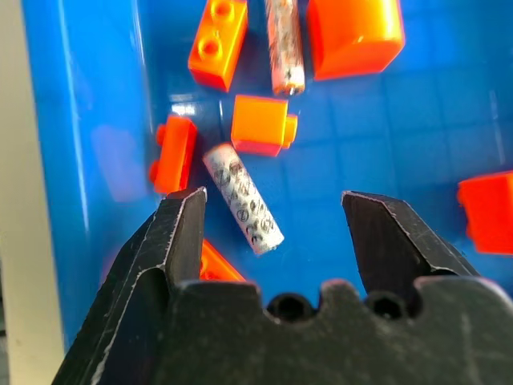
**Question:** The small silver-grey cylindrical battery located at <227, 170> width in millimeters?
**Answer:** 13 mm.

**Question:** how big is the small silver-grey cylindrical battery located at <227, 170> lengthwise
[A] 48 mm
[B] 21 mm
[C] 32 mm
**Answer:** [A]

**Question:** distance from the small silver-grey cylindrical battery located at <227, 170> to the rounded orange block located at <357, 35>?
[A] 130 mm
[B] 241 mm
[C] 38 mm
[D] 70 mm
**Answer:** [D]

